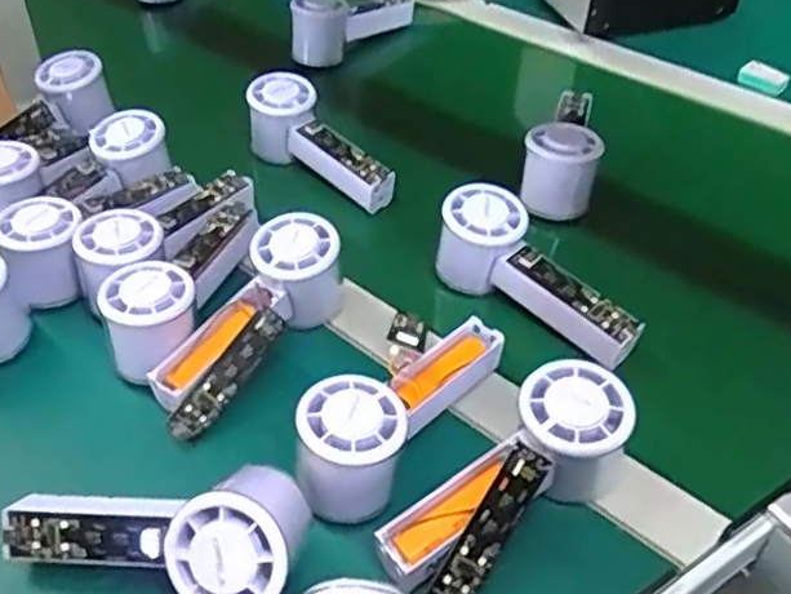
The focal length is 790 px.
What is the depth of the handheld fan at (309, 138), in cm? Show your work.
Edge pixels: (250, 83), (372, 215)
Physical size ≈ 15.0 cm
Size in pixels = √((372 - 250)² + (215 - 83)²) = 180 px
Depth = focal length · physical size / size in pixels = 790 · 15.0 / 180 = 65.8 cm
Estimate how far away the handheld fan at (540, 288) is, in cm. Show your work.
Edge pixels: (440, 223), (643, 326)
Physical size ≈ 15.1 cm
Size in pixels = √((643 - 440)² + (326 - 223)²) = 228 px
Depth = focal length · physical size / size in pixels = 790 · 15.1 / 228 = 52.3 cm
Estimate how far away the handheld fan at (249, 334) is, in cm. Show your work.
Edge pixels: (160, 405), (336, 230)
Physical size ≈ 15.9 cm
Size in pixels = √((336 - 160)² + (405 - 230)²) = 248 px
Depth = focal length · physical size / size in pixels = 790 · 15.9 / 248 = 50.6 cm
